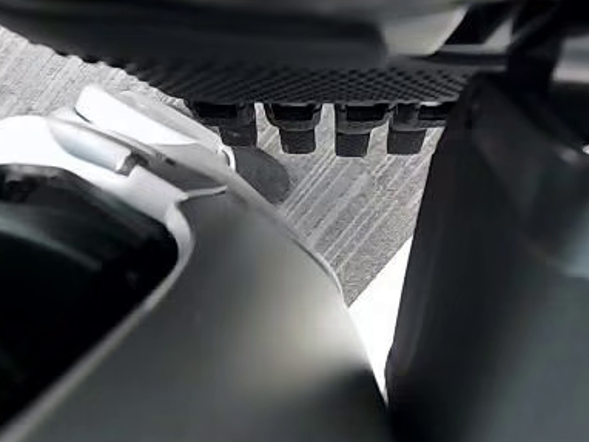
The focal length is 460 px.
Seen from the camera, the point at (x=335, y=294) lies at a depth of 0.108 m.
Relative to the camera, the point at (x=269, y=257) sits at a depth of 0.092 m.
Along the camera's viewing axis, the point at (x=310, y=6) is 0.052 m out.
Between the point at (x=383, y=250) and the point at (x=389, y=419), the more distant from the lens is the point at (x=383, y=250).
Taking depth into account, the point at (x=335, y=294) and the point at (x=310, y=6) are 0.070 m apart.
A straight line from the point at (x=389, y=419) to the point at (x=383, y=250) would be 0.564 m long.
